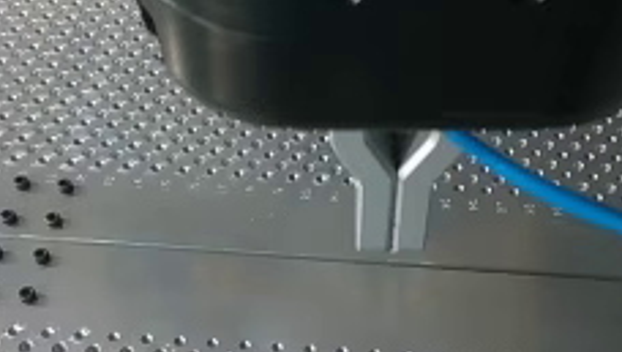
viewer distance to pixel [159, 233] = 56.0 centimetres
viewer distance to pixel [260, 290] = 53.2 centimetres
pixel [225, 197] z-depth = 58.3 centimetres
